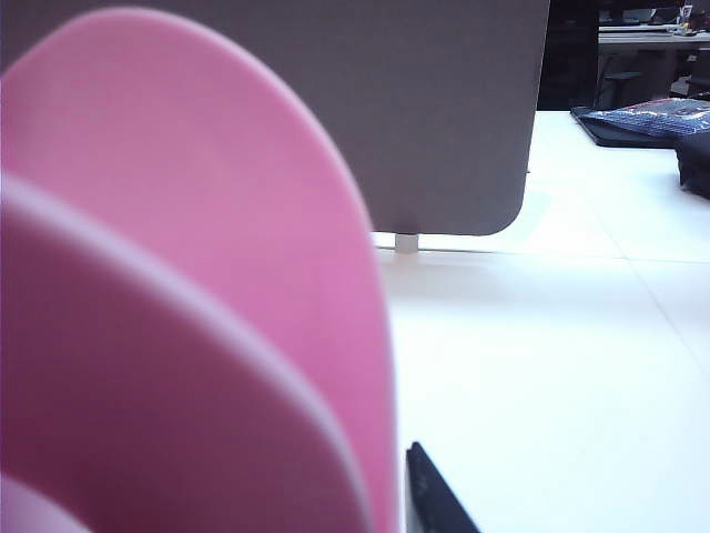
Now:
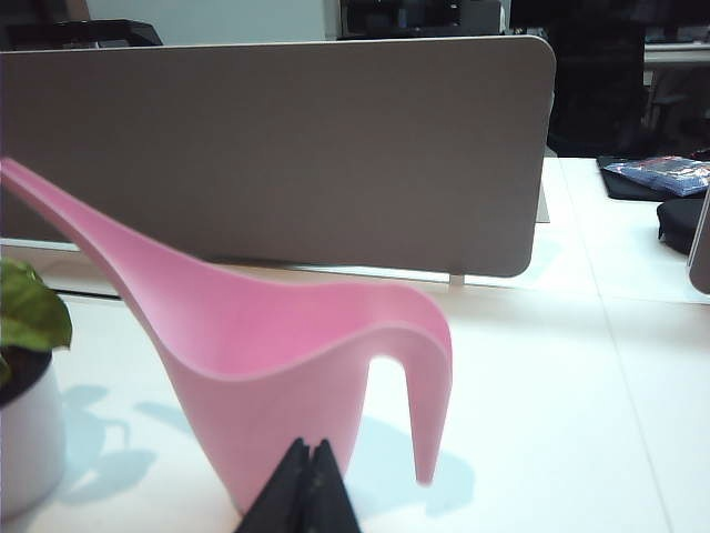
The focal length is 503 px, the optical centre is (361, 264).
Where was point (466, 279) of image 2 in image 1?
[421, 241]
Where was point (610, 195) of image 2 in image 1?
[599, 143]
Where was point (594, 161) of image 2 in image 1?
[567, 113]
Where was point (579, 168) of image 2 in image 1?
[553, 120]
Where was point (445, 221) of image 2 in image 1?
[386, 141]
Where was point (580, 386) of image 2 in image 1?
[645, 413]
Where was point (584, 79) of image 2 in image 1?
hidden
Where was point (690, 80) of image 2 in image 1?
[639, 63]
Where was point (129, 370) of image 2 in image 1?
out of view
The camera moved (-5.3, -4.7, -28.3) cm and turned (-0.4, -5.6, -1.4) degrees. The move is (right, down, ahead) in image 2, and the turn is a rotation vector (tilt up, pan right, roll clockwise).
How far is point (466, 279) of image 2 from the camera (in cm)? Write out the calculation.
Match in image 1: (421, 241)
Lens distortion: small
Without the rotation = (421, 241) rotated by (0.4, 5.6, 1.4) degrees = (472, 239)
Shift in y = 239 - 279 = -40 px
Pixels from centre = 239 - 264 = -25 px
Depth = (focal length · move down - pixels from centre · move ahead) / shift = (503 · (-4.7) - (-25) · (-28.3)) / (-40) = (-2364.1 - 707.5) / (-40) = -3071.6 / (-40) = 76.8 cm
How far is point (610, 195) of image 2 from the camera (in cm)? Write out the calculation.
Match in image 1: (599, 143)
Lens distortion: small
Without the rotation = (599, 143) rotated by (0.4, 5.6, 1.4) degrees = (666, 139)
Shift in x = 666 - 610 = 56 px
Pixels from centre = 666 - 361 = 305 px
Depth = (focal length · move right - pixels from centre · move ahead) / shift = (503 · (-5.3) - 305 · (-28.3)) / 56 = (-2665.9 - (-8631.5)) / 56 = 5965.6 / 56 = 106.5 cm
